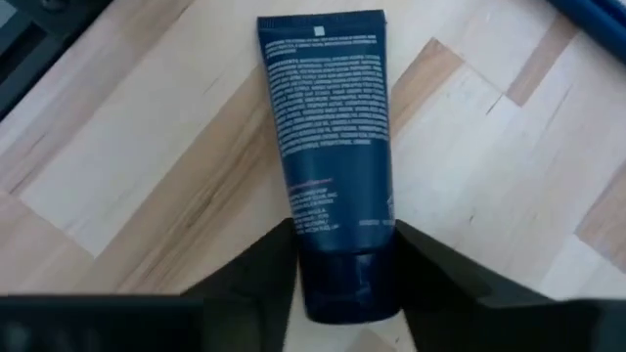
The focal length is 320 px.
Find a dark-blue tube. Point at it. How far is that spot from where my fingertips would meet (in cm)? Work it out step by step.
Where the fingertips would meet: at (344, 231), depth ≈ 10.9 cm
Dark-blue tube: at (328, 147), depth ≈ 8.8 cm
Forward = object depth - fingertip depth = 8.8 - 10.9 = -2.1 cm
Right of the fingertips ≈ -0.7 cm
Down from the fingertips ≈ -2.7 cm
Distance = sqrt(forward^2 + right^2 + down^2) = sqrt((-2.1)^2 + (-0.7)^2 + (-2.7)^2) = 3.5 cm
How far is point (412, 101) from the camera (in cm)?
10.9
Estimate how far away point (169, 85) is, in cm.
10.3
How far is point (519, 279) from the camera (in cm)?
10.8
